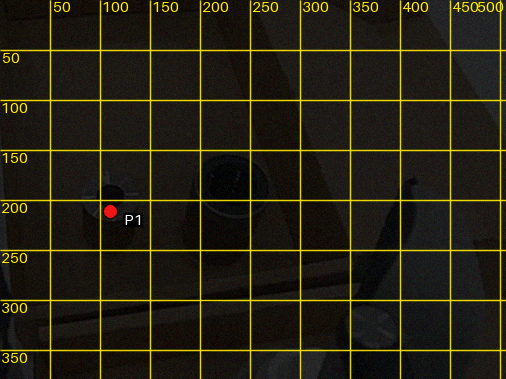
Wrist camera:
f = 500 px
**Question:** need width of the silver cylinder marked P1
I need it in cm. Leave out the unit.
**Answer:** 3.5

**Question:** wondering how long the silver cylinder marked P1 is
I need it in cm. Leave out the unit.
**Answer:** 5.9

